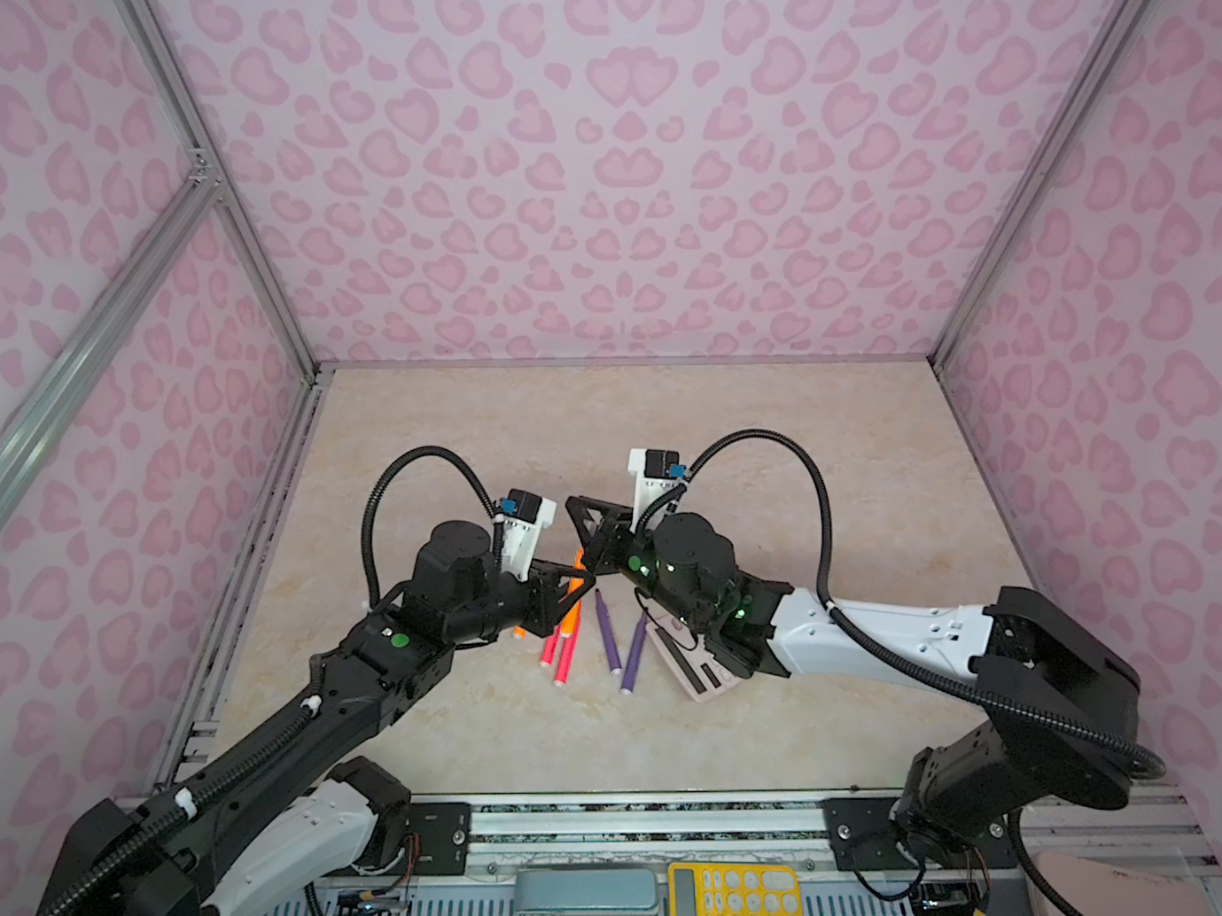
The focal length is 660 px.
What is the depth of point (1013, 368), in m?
1.080
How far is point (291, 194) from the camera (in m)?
1.002
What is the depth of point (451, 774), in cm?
80.1
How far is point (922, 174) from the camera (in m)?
0.987
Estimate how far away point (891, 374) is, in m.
1.223
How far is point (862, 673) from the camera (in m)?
0.550
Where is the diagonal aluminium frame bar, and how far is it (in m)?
(195, 193), 0.894 m
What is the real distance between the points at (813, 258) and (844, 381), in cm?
24.2
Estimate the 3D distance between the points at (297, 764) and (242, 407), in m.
0.735
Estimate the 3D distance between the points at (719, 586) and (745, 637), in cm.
5.2
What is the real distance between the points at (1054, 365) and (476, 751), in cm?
97.9
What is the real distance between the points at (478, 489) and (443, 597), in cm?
12.4
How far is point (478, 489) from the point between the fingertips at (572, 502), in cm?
13.5
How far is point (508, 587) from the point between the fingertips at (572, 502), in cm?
13.8
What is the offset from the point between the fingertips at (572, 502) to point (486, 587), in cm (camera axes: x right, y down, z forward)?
-8.4, 7.2, -11.1
